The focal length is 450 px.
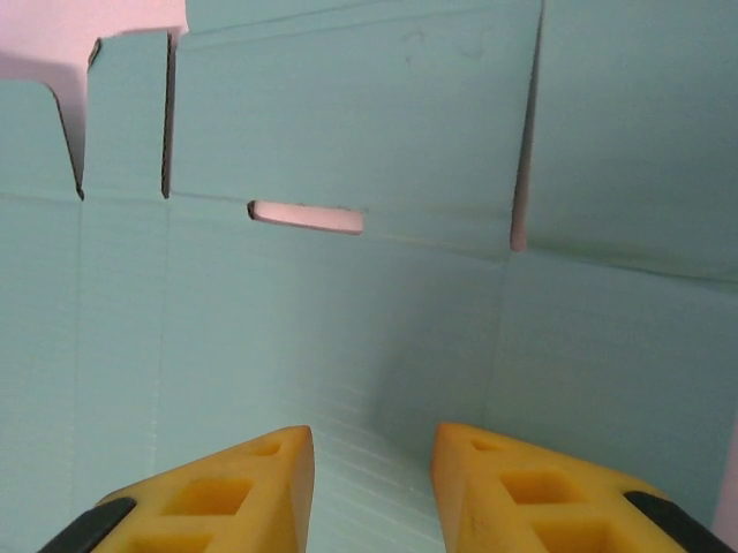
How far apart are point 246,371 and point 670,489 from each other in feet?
0.291

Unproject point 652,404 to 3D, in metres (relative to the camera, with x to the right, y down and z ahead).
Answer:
(0.046, 0.021, 0.073)

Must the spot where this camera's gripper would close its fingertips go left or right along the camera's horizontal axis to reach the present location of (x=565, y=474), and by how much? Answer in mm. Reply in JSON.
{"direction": "right", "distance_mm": 29}

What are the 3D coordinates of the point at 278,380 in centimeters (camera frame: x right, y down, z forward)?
(-2.2, 2.4, 10.4)

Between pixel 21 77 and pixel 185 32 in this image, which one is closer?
pixel 185 32

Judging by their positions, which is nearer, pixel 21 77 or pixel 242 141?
pixel 242 141

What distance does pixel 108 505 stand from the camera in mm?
62

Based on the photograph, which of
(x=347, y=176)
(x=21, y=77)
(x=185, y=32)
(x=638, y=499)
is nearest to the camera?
(x=638, y=499)

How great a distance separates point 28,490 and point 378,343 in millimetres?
185

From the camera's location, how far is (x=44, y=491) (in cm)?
17.7

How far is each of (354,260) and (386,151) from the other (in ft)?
0.074

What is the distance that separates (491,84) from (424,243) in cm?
3.0

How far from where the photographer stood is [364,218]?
90 millimetres

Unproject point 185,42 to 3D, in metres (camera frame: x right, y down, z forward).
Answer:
(-0.050, -0.062, 0.119)

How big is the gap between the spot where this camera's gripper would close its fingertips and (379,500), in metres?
0.014

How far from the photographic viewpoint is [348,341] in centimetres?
9.4

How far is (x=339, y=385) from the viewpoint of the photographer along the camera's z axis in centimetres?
9.6

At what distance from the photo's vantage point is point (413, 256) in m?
0.086

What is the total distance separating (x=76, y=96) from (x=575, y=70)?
0.521 ft

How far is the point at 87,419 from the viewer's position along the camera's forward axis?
0.500 feet

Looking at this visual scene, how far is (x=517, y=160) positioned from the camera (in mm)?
76

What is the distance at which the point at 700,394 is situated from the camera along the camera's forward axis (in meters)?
0.074

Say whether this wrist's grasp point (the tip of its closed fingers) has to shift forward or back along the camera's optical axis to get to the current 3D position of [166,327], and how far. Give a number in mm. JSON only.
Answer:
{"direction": "forward", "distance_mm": 30}

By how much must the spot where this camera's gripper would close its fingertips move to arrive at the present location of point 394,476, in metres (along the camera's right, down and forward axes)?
(0.004, 0.007, 0.002)

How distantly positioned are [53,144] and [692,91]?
0.609 feet

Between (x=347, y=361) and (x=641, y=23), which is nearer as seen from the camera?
(x=641, y=23)

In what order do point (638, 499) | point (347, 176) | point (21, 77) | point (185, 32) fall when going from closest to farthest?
1. point (638, 499)
2. point (347, 176)
3. point (185, 32)
4. point (21, 77)
